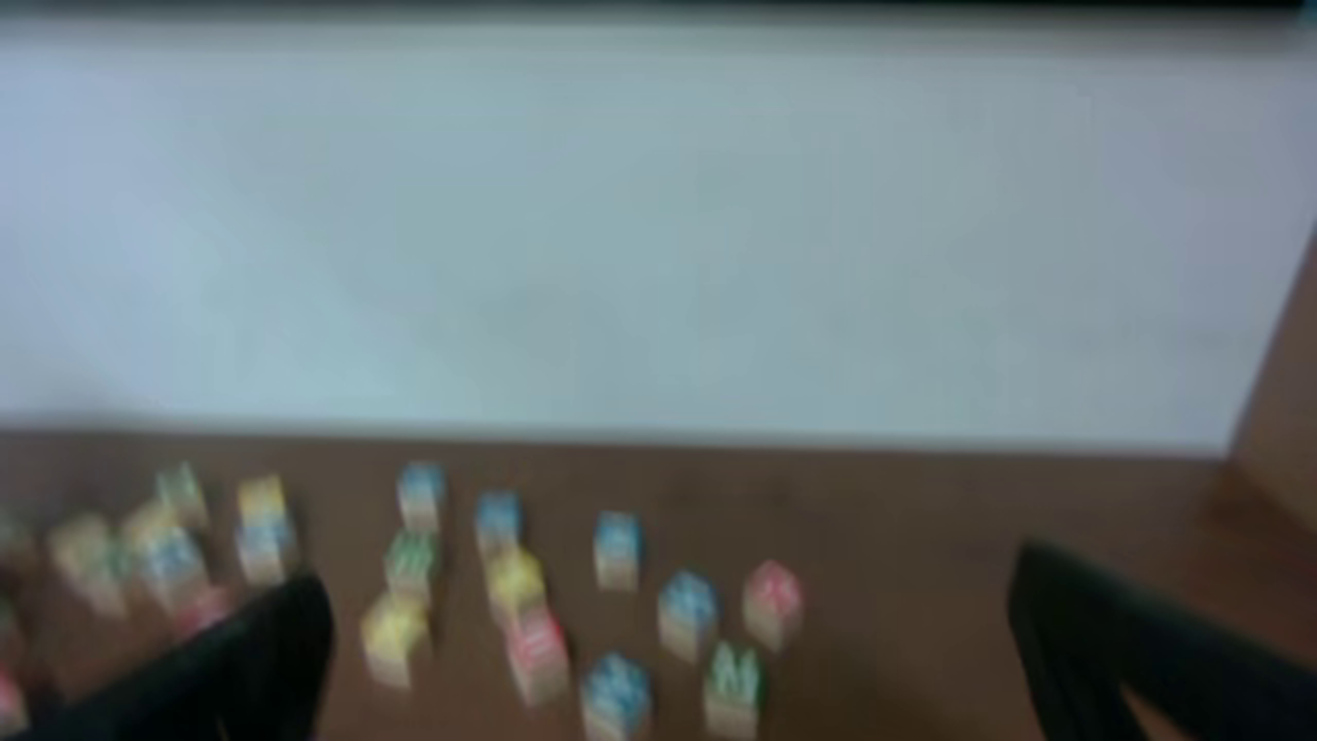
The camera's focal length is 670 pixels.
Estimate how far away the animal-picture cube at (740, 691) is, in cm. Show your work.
Physical size ≈ 3.2 cm
Edges: (707, 687), (762, 695)
Size in the image = sqrt((762 - 707)^2 + (695 - 687)^2) = 56 px
Depth = focal length * physical size / size in the image = 670 * 3.2 / 56 = 38.3 cm
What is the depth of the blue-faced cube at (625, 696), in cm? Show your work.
Physical size ≈ 3.8 cm
Edges: (583, 696), (649, 696)
Size in the image = 649 - 583 = 66 px
Depth = focal length * physical size / size in the image = 670 * 3.8 / 66 = 38.6 cm
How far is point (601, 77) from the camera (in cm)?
52.3
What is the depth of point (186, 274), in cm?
60.7
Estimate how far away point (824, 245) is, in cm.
58.0
